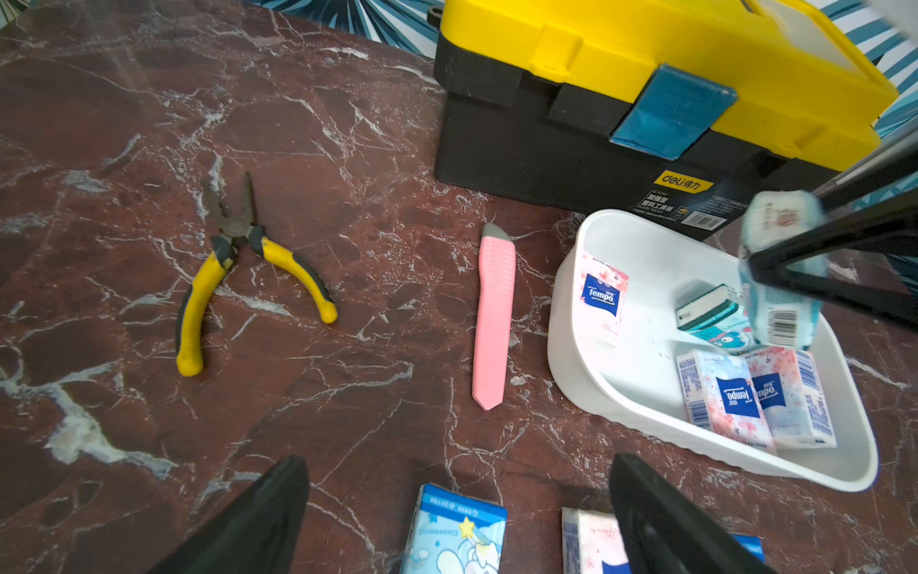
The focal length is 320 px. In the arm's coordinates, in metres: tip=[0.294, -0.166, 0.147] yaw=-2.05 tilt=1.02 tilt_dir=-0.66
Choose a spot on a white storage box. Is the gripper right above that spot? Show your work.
White storage box: pixel (620, 397)
Where the gripper would land: (398, 476)
Gap right in the image ≈ 0.126 m
Gap up in the image ≈ 0.040 m
Image right, in the arm's axes = (cos(yaw), sin(yaw)) = (cos(-2.05), sin(-2.05)) = (-0.461, -0.887)
Image up, in the arm's axes = (-sin(yaw), cos(yaw)) = (0.887, -0.461)
Move = gap right * image right + gap up * image up = 0.126 * (-0.461, -0.887) + 0.040 * (0.887, -0.461) = (-0.023, -0.130) m
Goal = tip + move = (0.294, -0.166) + (-0.023, -0.130) = (0.271, -0.296) m
Length of the move = sqrt((-0.023)^2 + (-0.130)^2) = 0.132 m
Lined up (within 0.02 m)? 0.132 >= 0.02, so no
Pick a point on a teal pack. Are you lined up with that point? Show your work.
Teal pack: pixel (710, 310)
Where the gripper would land: (398, 476)
Gap right in the image ≈ 0.266 m
Gap up in the image ≈ 0.124 m
Image right, in the arm's axes = (cos(yaw), sin(yaw)) = (cos(-2.05), sin(-2.05)) = (-0.461, -0.887)
Image up, in the arm's axes = (-sin(yaw), cos(yaw)) = (0.887, -0.461)
Move = gap right * image right + gap up * image up = 0.266 * (-0.461, -0.887) + 0.124 * (0.887, -0.461) = (-0.013, -0.293) m
Goal = tip + move = (0.294, -0.166) + (-0.013, -0.293) = (0.281, -0.459) m
Length of the move = sqrt((-0.013)^2 + (-0.293)^2) = 0.293 m
Lined up (within 0.02 m)? 0.293 >= 0.02, so no
